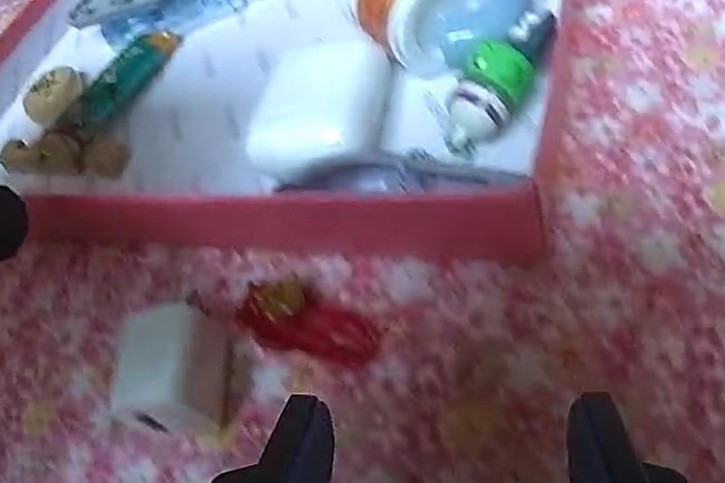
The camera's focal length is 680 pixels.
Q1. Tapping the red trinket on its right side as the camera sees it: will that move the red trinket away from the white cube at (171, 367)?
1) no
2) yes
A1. 1) no

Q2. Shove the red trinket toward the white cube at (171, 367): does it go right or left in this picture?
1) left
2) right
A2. 1) left

